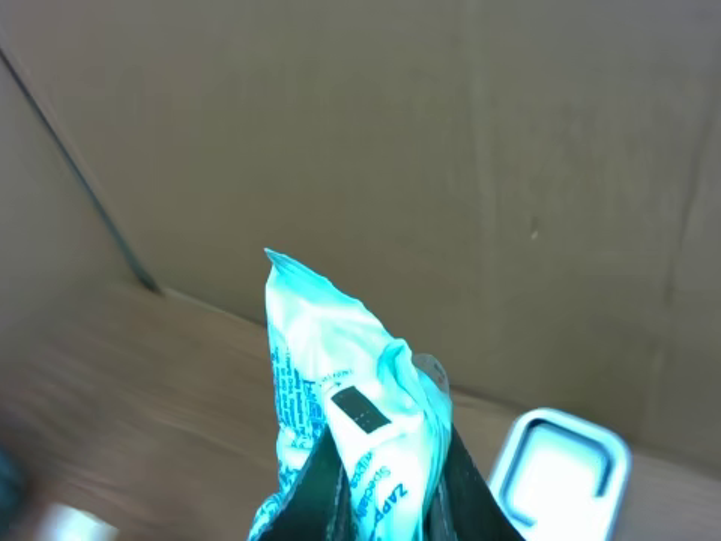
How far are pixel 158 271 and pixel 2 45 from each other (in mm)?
356

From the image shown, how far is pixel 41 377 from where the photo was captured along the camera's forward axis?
0.730 metres

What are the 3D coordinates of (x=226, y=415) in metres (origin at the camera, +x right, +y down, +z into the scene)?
(-0.161, 0.175, 0.597)

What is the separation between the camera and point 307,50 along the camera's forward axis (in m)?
0.380

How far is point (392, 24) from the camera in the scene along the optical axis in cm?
32.8

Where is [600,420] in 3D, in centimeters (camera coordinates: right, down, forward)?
(23.3, 14.5, 45.8)

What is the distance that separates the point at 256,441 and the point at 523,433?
304mm

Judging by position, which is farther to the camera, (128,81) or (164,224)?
(164,224)

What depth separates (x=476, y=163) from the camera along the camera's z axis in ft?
1.180

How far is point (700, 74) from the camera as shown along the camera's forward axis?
0.249 m

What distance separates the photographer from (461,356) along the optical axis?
0.516m

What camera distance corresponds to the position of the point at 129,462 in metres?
0.575

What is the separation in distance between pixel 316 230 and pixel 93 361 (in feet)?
1.448

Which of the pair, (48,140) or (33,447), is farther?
(48,140)

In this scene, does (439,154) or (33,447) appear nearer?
(439,154)

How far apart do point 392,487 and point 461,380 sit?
49.7 cm

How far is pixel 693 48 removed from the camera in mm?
244

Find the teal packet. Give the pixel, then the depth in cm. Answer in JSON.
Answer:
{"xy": [341, 398], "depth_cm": 8.0}
